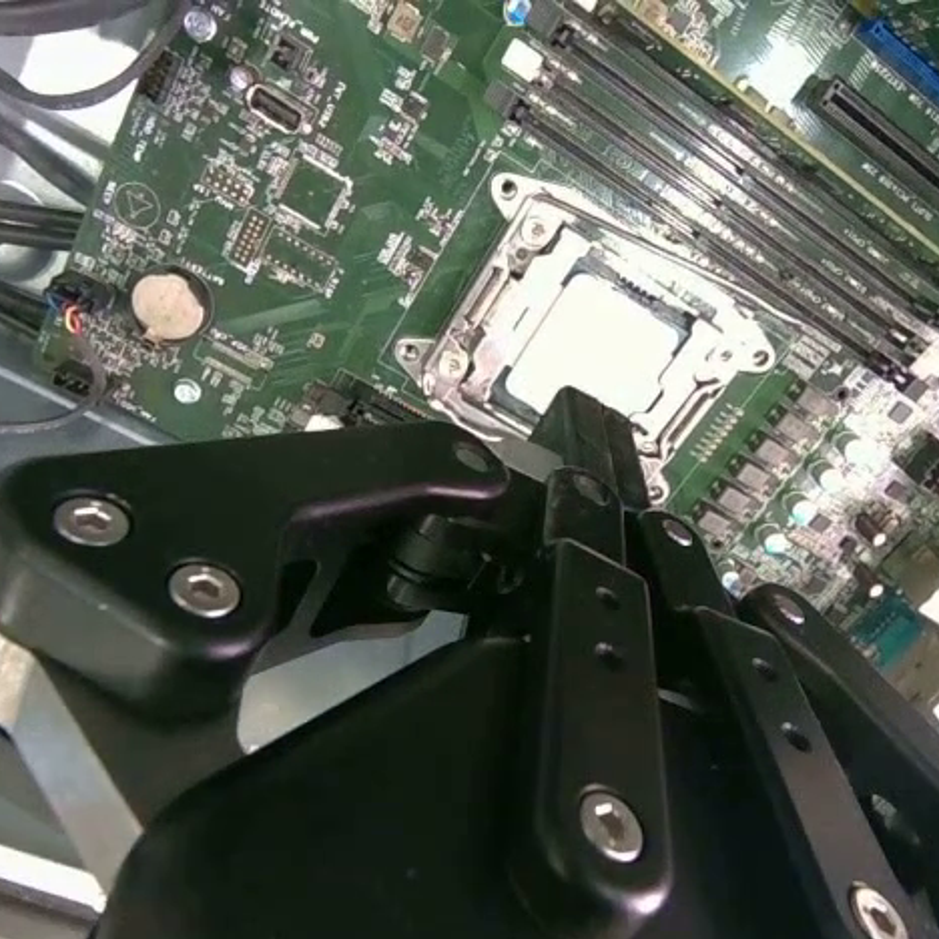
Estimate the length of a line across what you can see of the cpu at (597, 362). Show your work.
Real size ≈ 4.3 cm
Endpoints: (540, 325), (653, 398)
Size in the image = √((653 − 540)² + (398 − 325)²) = 135 px
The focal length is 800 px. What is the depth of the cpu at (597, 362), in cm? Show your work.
Depth = focal length × real size ÷ size in the image = 800 × 4.3 ÷ 135 = 25.5 cm
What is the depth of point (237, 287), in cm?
23.5
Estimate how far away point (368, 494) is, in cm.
9.4
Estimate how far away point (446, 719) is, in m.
0.07
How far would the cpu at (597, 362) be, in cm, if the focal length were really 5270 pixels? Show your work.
Depth = focal length × real size ÷ size in the image = 5270 × 4.3 ÷ 135 = 167.9 cm
